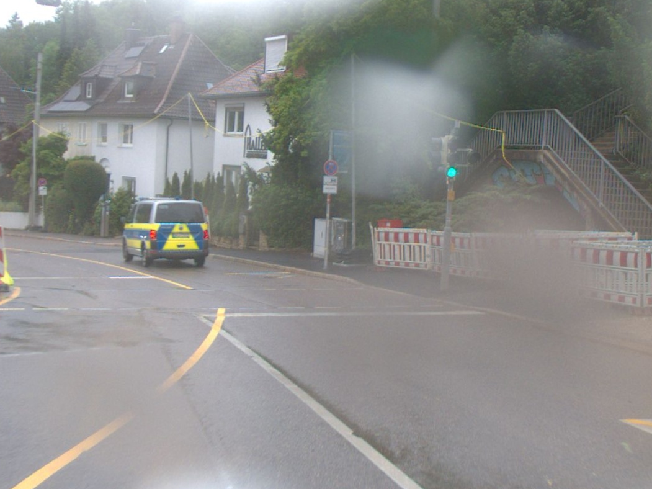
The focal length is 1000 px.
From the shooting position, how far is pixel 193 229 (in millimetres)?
28973

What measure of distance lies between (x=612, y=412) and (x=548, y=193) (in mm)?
22249

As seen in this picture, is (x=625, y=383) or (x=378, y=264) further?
(x=378, y=264)

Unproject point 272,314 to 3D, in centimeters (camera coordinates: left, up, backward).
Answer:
(89, -109, -1654)

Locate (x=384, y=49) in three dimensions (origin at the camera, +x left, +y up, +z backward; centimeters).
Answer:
(-187, 599, -3222)

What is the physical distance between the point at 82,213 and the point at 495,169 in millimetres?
29959

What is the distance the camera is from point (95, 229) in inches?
2044

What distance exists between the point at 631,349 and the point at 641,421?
16.3 feet

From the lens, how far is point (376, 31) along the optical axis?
3021 centimetres

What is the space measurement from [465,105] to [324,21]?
5519mm

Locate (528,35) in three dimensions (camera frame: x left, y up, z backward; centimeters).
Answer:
(-580, 572, -2875)

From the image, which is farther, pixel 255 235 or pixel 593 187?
pixel 255 235

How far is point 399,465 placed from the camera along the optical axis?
21.7ft

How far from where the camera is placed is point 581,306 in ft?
59.5

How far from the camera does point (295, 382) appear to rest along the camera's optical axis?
32.3ft

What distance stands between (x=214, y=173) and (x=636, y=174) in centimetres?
2615

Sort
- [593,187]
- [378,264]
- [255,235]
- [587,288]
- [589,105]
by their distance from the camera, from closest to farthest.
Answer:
[587,288] → [593,187] → [378,264] → [589,105] → [255,235]

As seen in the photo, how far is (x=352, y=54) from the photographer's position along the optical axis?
28.9 metres

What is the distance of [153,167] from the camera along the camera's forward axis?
2095 inches

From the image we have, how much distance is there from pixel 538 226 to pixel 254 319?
41.1 ft

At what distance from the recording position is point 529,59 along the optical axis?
29183 mm

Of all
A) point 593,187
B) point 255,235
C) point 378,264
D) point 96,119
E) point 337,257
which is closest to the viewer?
point 593,187
